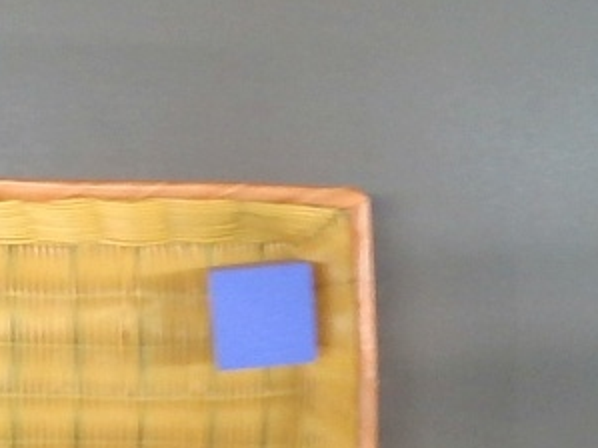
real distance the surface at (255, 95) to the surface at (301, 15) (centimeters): 6.1
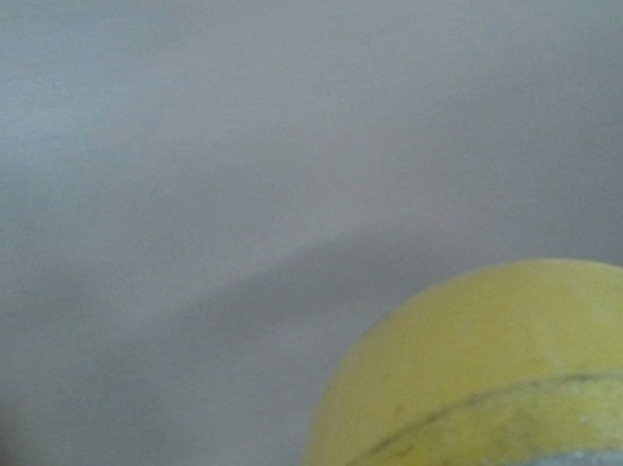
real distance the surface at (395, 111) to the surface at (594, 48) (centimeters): 7.8
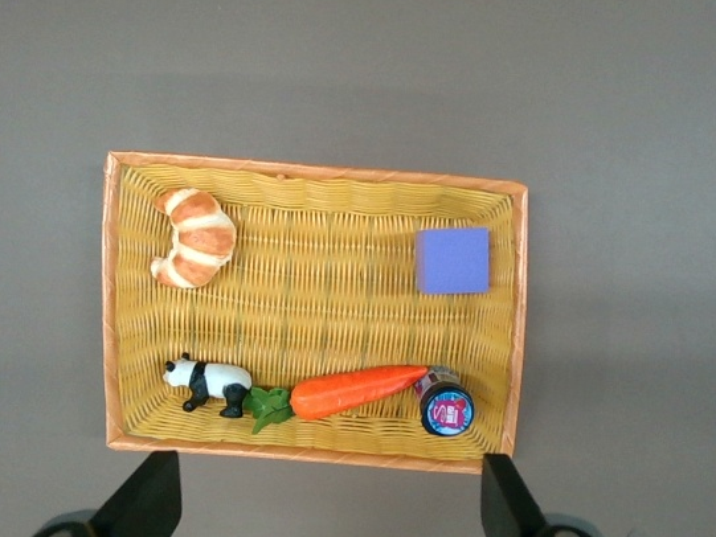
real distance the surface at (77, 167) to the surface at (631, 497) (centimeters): 69.7
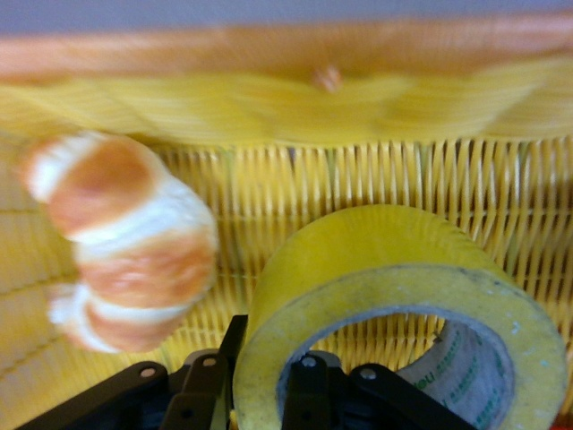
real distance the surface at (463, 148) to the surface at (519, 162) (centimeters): 2.6
